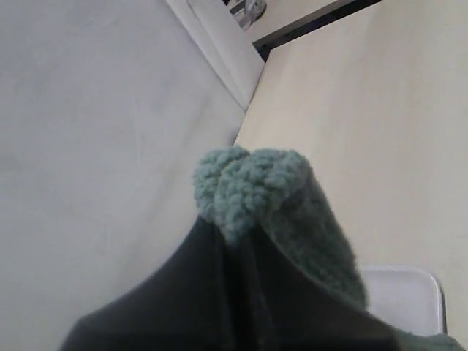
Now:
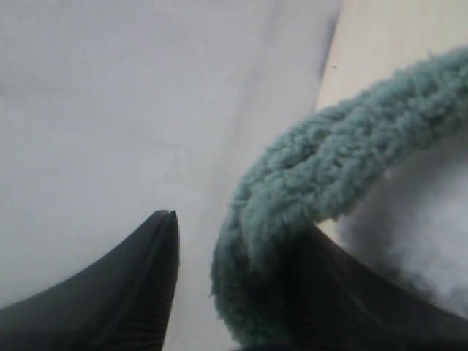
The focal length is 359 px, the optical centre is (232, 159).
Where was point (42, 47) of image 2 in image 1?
[19, 130]
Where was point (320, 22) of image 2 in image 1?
[228, 134]
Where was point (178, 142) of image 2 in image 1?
[108, 217]
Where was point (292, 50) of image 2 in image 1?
[204, 152]
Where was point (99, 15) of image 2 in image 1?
[69, 109]
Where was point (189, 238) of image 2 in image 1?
[101, 296]
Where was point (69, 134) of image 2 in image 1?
[26, 203]
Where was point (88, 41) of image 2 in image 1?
[56, 129]
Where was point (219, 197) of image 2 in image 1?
[130, 264]
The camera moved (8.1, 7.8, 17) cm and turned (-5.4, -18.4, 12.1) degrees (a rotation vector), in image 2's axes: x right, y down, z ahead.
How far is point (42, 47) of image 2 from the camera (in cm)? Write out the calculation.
Same point in image 1: (19, 130)
Lens distortion: small
With the camera's turn undone = (19, 130) rotated by (5.4, 18.4, -12.1) degrees = (148, 130)
Disparity in x = 148 - 42 = 106 px
Pixels from centre = 148 - 232 = -84 px
Depth = (focal length · move right - pixels from centre · move ahead) / disparity = (359 · 8.1 - (-84) · 17) / 106 = (2907.9 - (-1428)) / 106 = 4335.9 / 106 = 40.9 cm
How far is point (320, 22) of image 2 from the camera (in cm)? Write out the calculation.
Same point in image 1: (228, 134)
Lens distortion: small
With the camera's turn undone = (228, 134) rotated by (5.4, 18.4, -12.1) degrees = (337, 86)
Disparity in y = 86 - 22 = 64 px
Pixels from centre = 86 - 159 = -73 px
Depth = (focal length · move down - pixels from centre · move ahead) / disparity = (359 · 7.8 - (-73) · 17) / 64 = (2800.2 - (-1241)) / 64 = 4041.2 / 64 = 63.1 cm
